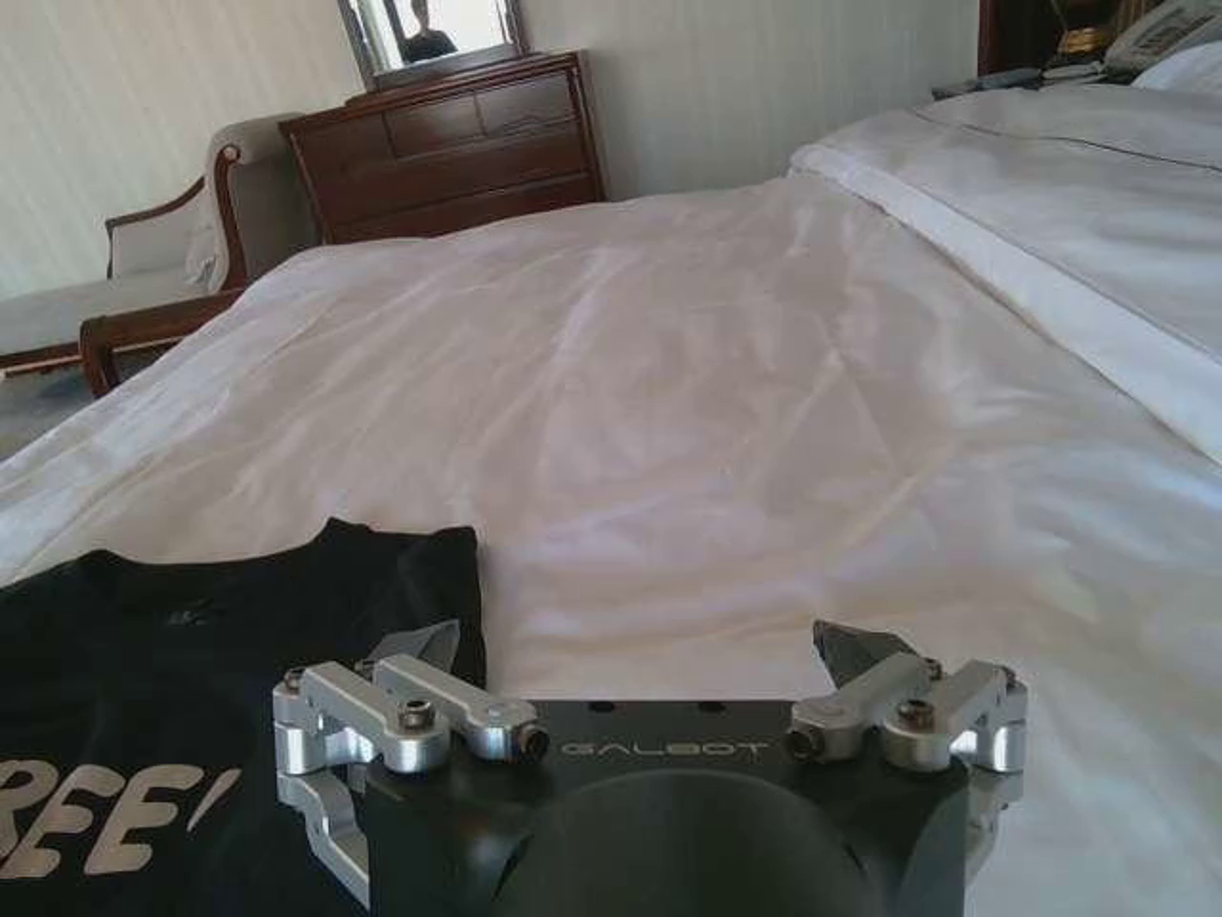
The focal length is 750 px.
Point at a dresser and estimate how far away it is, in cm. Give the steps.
Location: (485, 144)
Edge pixels: (306, 183), (590, 122)
Size in pixels = √((590 - 306)² + (183 - 122)²) = 290 px
True size ≈ 113.5 cm
Distance = focal length × true size / size in pixels = 750 × 113.5 / 290 = 293.5 cm
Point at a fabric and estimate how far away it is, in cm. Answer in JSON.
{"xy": [142, 669], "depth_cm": 44.9}
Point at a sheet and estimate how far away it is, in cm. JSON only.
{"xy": [722, 419], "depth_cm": 57.7}
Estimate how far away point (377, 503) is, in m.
0.57
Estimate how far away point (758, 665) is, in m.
0.36
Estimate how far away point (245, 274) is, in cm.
282.4
